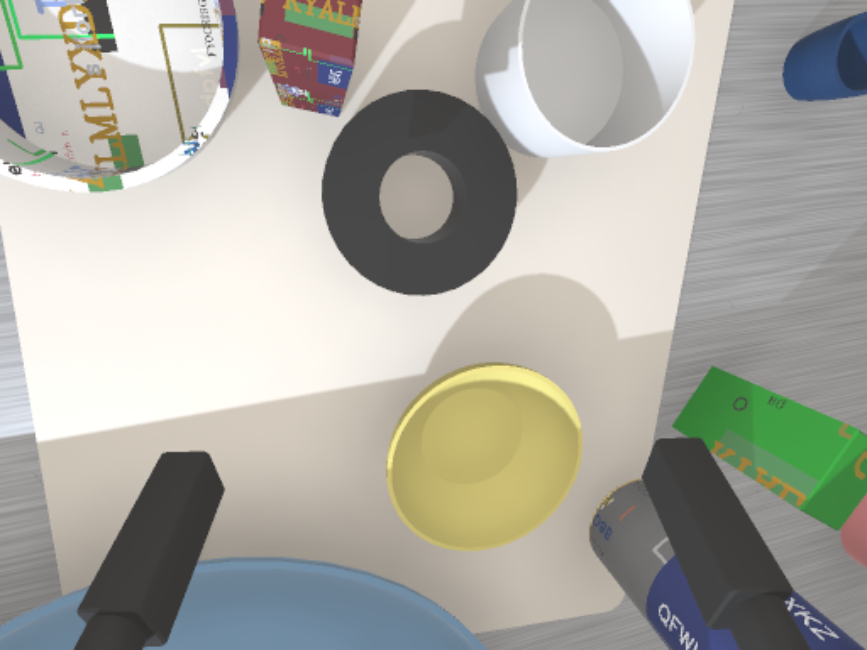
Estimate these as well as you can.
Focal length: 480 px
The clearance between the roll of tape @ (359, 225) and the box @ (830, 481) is 5.6 in.
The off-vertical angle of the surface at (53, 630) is 60°.
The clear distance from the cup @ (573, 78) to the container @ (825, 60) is 3.3 in.
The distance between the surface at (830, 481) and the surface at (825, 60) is 6.6 in.
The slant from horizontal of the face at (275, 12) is 0°.
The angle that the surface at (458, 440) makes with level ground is 0°.
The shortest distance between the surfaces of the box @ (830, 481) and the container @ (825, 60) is 5.0 in.
